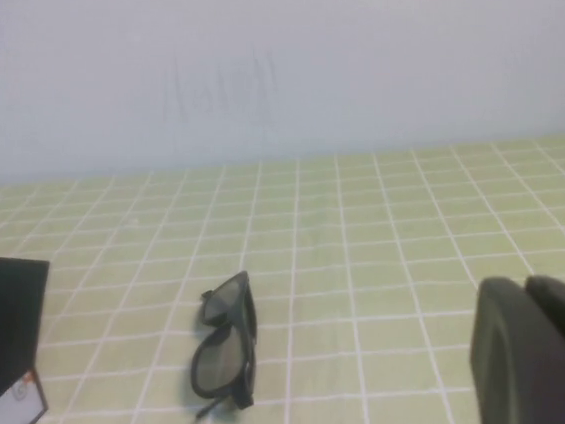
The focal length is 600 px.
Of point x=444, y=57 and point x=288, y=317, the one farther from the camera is point x=444, y=57.
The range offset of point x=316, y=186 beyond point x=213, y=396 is 32.0 cm.
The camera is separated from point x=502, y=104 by 73.0 cm.
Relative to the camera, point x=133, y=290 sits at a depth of 53.0 cm.
